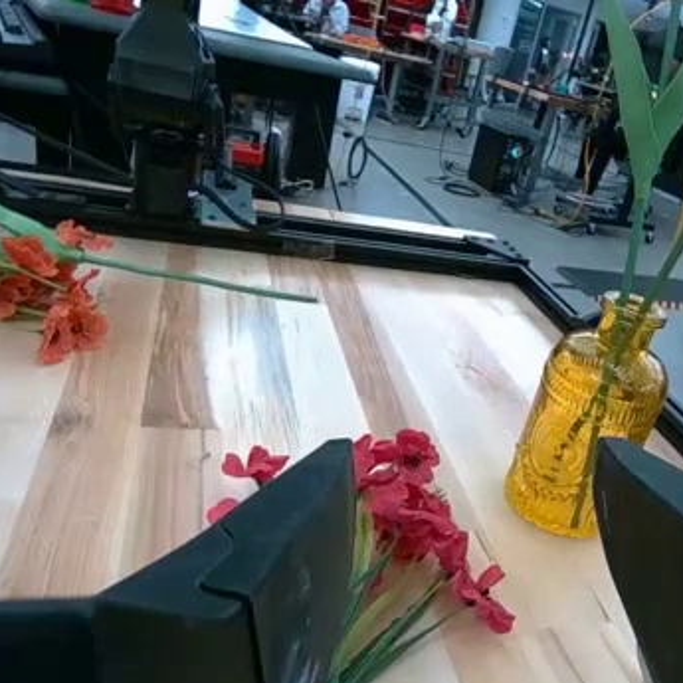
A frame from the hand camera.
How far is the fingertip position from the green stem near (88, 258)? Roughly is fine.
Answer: 418 mm.
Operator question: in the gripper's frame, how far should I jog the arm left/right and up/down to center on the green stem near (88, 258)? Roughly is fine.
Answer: 239 mm to the left, 32 mm down.
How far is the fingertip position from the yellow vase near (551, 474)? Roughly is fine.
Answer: 247 mm.
